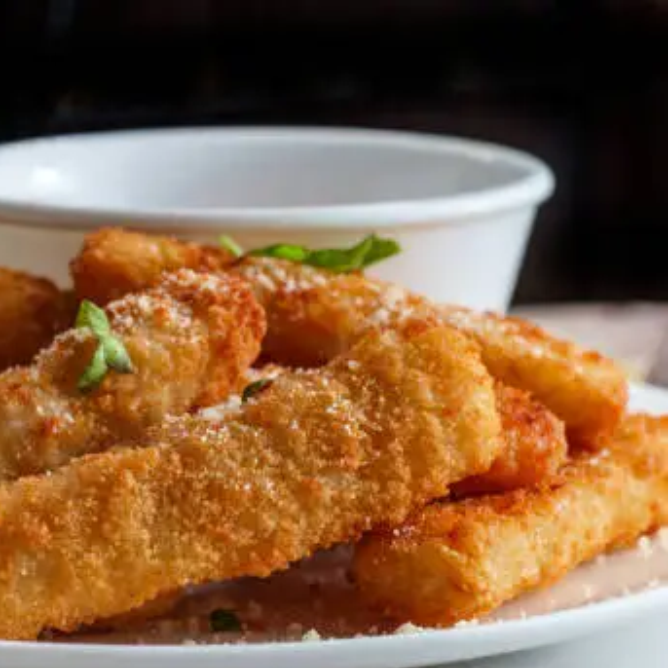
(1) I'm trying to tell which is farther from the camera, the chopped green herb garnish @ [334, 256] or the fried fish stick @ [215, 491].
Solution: chopped green herb garnish
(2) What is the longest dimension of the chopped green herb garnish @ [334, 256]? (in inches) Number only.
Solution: 1.0
